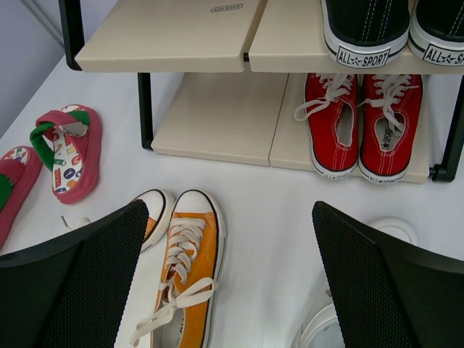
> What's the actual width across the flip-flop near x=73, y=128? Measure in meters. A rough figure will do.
0.11 meters
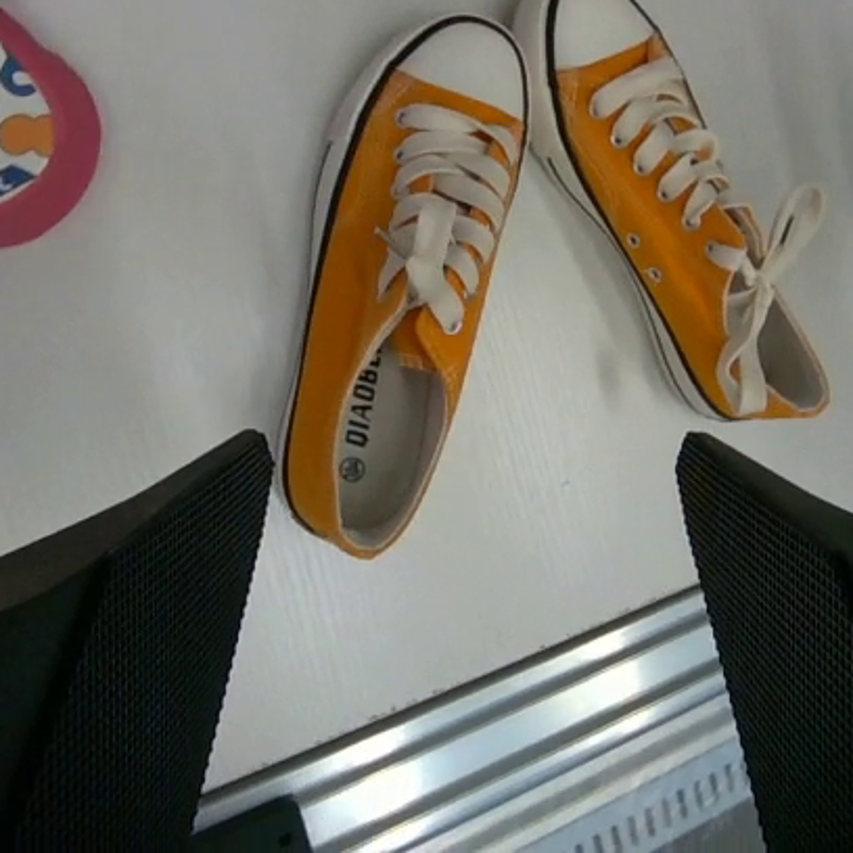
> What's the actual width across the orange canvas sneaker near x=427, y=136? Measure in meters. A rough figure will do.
0.08 meters
